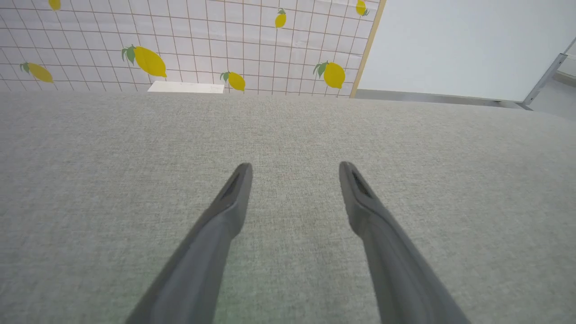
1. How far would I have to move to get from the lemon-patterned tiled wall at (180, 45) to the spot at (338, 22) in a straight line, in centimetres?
Approximately 42.2cm.
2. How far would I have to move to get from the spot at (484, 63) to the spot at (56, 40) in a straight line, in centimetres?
Approximately 149.1cm.
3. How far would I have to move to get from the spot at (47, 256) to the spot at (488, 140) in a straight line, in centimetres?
Approximately 35.1cm.
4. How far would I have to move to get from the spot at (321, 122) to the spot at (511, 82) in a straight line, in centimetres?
Approximately 135.2cm.
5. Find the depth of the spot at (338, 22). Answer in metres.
The spot at (338, 22) sits about 0.591m away.
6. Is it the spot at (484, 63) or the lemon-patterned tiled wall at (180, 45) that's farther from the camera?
I think the spot at (484, 63).
